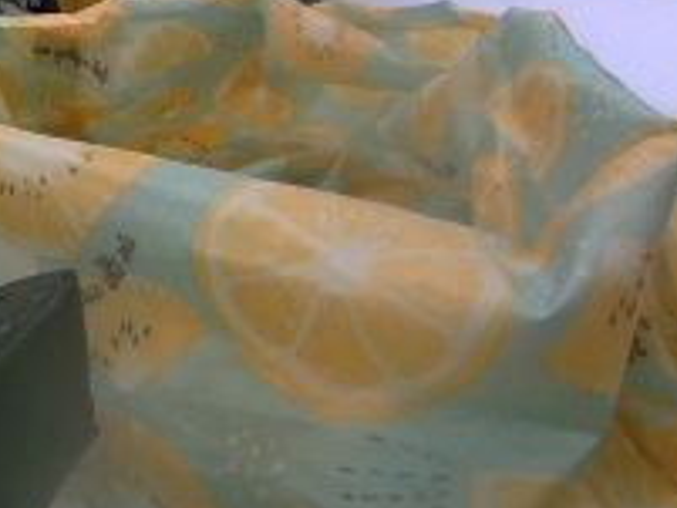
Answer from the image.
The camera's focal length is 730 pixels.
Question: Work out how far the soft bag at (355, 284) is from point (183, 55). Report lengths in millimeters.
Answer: 199

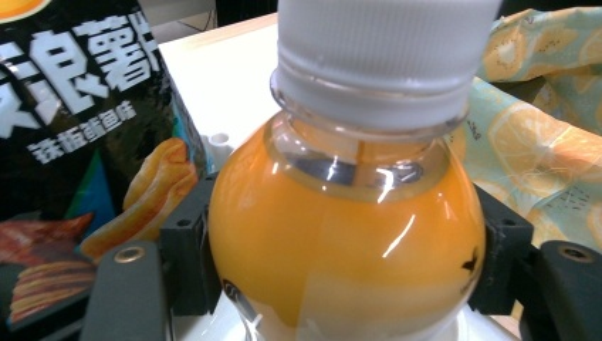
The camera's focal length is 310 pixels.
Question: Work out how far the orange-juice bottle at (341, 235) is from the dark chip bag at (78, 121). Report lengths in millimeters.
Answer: 91

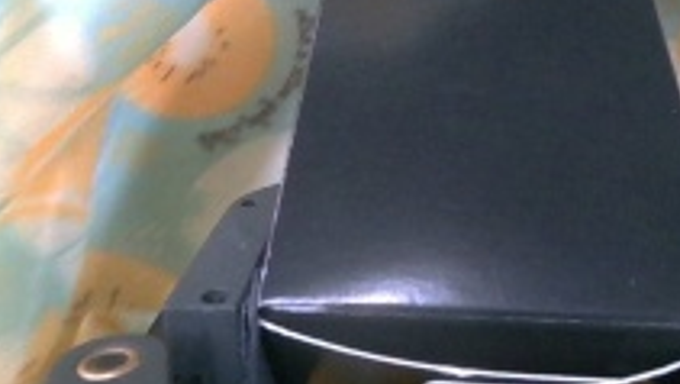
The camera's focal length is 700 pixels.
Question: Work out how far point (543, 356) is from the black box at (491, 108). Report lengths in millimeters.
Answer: 33

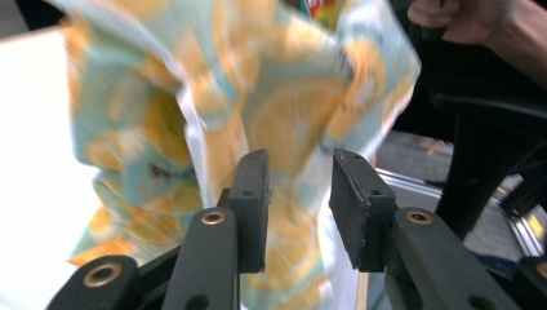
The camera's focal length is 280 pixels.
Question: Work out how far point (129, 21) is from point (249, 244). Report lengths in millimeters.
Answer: 71

